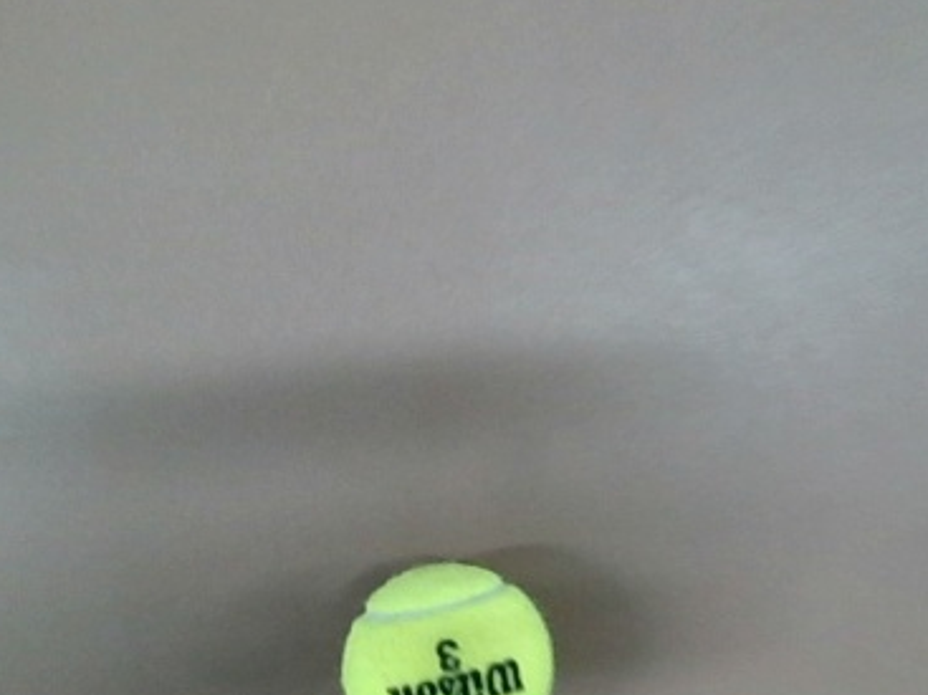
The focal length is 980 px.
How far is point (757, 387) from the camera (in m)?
0.35
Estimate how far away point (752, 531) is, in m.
0.35
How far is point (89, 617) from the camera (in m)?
0.35
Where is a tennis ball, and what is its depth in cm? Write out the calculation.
Pixel: (451, 653)
Edge pixels: (342, 669), (552, 669)
Apparent span = 552 - 342 = 210 px
True span ~ 6.6 cm
Distance = focal length * true span / apparent span = 980 * 6.6 / 210 = 30.8 cm
